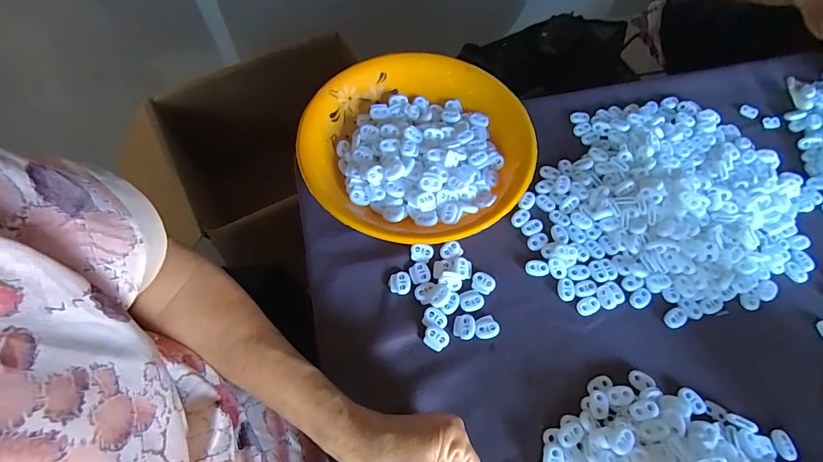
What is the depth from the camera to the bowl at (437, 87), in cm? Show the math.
Opposite edges: (295, 147), (537, 147)
True size parallel to the image plane ≈ 26.1 cm
Apparent size = 537 - 295 = 242 px
Focal length ≈ 410 px
Depth = focal length × true size / apparent size = 410 × 26.1 / 242 = 44.2 cm
